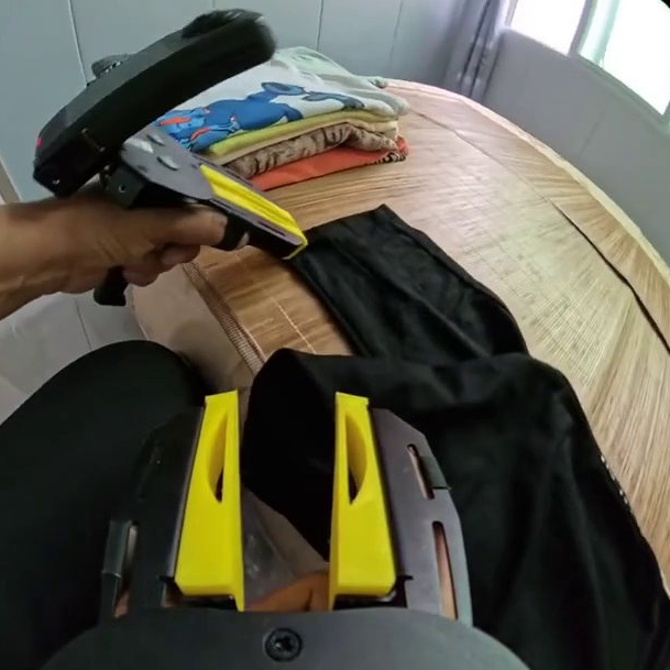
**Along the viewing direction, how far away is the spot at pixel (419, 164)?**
Roughly 535mm from the viewpoint.

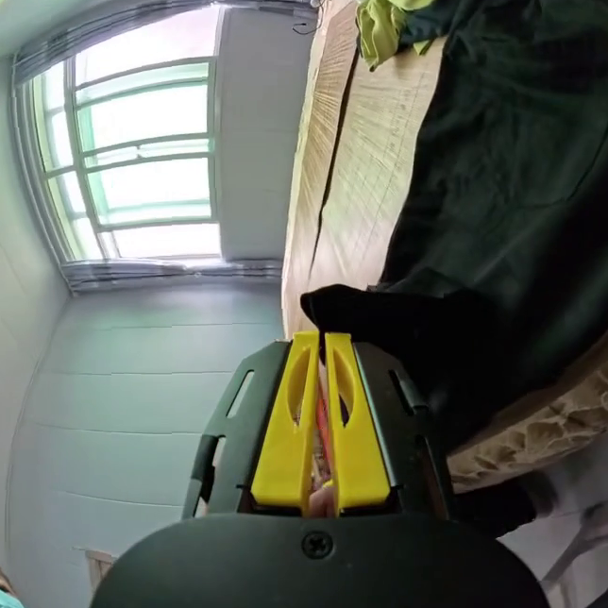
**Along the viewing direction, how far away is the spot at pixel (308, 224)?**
Roughly 1070mm from the viewpoint.

